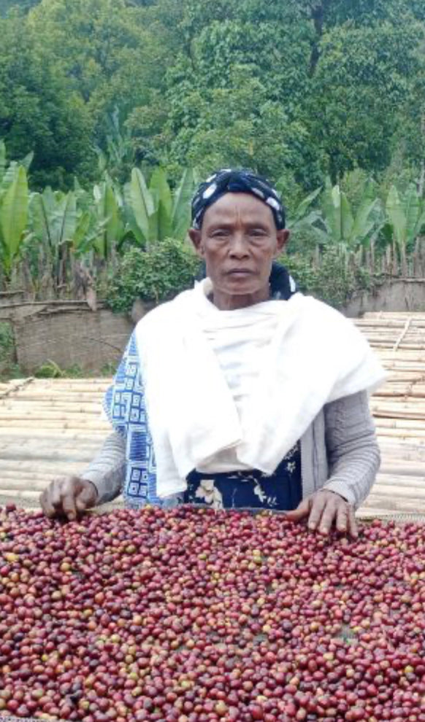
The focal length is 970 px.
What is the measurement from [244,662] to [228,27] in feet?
60.4

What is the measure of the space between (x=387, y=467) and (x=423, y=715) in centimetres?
279

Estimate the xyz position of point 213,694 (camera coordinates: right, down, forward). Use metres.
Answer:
(0.00, 0.58, 1.68)

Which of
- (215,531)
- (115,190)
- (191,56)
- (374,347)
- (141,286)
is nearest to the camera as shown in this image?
(215,531)

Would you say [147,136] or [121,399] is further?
[147,136]

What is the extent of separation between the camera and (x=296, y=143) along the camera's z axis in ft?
59.2

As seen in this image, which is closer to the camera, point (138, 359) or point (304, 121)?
point (138, 359)

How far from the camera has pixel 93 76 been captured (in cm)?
3067

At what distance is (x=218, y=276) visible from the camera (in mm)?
2512

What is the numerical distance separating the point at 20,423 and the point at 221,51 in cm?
1491

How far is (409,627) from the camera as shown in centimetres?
190

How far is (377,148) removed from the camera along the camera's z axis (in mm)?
20516

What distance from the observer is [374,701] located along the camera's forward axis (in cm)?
166

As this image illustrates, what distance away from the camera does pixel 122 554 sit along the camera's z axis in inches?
87.0

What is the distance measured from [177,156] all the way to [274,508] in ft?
52.4

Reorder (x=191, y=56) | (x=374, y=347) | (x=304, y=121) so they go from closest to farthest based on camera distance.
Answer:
1. (x=374, y=347)
2. (x=304, y=121)
3. (x=191, y=56)

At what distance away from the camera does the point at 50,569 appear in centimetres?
213

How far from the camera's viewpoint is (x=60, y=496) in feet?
7.99

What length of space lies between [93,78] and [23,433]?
27.3 m

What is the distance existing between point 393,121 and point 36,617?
19657 mm

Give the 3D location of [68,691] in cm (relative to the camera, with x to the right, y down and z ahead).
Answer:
(-26, 58, 171)

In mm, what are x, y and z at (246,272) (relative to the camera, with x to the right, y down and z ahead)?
(87, -227, 2477)

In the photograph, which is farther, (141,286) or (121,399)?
(141,286)
